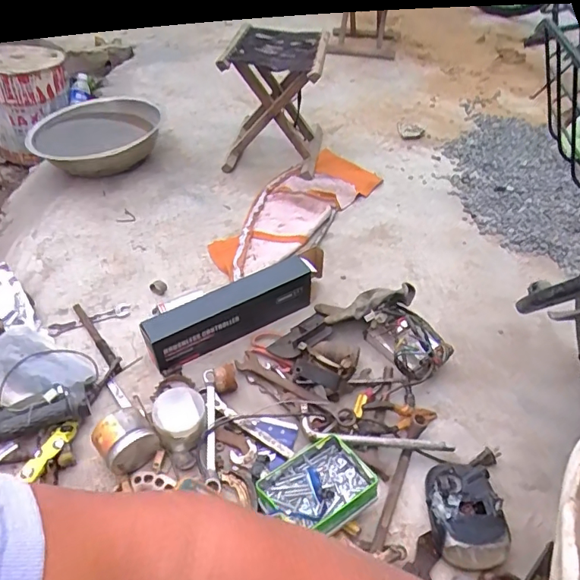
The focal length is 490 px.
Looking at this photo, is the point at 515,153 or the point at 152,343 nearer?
the point at 152,343

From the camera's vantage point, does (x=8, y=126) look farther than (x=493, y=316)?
Yes

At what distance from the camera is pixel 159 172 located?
4.112ft

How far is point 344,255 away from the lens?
3.682ft

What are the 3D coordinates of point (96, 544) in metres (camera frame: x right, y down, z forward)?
(-0.078, 0.102, 0.195)

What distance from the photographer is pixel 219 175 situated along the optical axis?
1.295m

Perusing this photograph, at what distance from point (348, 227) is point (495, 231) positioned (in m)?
0.358

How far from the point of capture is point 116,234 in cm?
113.7

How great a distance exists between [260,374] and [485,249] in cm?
62.5

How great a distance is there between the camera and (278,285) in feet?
3.087

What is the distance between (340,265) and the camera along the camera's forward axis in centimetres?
110.7

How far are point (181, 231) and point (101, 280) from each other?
21.9 cm

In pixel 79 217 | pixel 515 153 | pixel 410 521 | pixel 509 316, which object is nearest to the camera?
pixel 410 521

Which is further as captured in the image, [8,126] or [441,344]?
[8,126]

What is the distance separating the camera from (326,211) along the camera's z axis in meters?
1.192

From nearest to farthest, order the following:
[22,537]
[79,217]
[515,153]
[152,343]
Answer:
[22,537]
[152,343]
[79,217]
[515,153]

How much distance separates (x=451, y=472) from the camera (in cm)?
75.5

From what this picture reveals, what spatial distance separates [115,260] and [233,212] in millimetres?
304

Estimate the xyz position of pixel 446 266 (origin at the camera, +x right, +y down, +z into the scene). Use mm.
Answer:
(356, -53, 1107)

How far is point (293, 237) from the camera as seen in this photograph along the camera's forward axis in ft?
3.759

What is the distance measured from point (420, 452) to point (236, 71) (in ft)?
2.991

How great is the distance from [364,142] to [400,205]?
1.024 ft

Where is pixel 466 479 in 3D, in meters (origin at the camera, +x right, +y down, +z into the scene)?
(0.269, 0.289, 0.744)
